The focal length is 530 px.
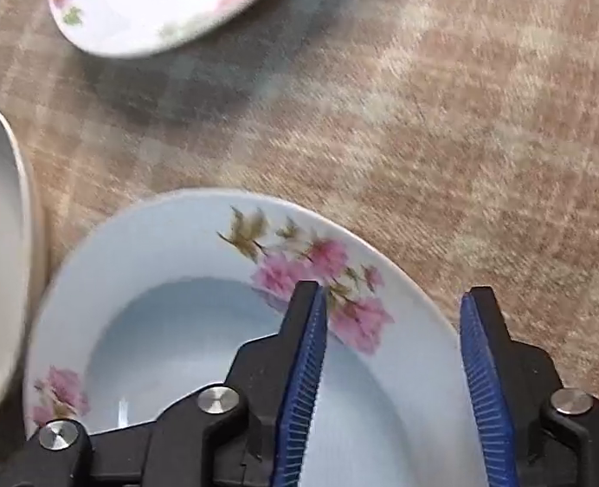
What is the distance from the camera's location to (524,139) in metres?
0.165

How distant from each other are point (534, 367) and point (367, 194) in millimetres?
111

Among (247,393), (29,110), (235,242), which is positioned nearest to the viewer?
(247,393)

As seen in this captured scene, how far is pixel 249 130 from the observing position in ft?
0.687

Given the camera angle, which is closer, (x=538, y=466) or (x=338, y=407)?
(x=538, y=466)

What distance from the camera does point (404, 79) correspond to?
0.183m

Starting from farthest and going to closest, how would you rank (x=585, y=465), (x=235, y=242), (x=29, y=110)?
(x=29, y=110) → (x=235, y=242) → (x=585, y=465)

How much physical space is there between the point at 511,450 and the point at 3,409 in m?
0.295

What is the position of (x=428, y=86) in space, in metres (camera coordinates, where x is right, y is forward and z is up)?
(0.045, 0.180, 0.056)

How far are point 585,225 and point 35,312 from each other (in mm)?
229

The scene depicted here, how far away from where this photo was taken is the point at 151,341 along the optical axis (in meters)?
0.200

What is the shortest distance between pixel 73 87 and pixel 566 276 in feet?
0.820

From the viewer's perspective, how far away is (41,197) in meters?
0.262

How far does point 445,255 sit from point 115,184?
15.1 centimetres

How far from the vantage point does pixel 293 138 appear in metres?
0.201

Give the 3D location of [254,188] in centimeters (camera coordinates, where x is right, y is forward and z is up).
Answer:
(-1.8, 20.7, 2.1)

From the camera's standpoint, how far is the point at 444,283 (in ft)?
0.572

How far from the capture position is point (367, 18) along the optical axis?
19.4cm

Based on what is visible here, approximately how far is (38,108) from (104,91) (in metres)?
0.057

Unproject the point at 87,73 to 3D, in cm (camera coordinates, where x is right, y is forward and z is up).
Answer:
(-11.4, 25.5, 8.4)

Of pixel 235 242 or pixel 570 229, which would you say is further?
pixel 235 242

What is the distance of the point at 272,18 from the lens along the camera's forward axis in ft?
0.693

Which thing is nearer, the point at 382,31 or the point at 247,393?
the point at 247,393
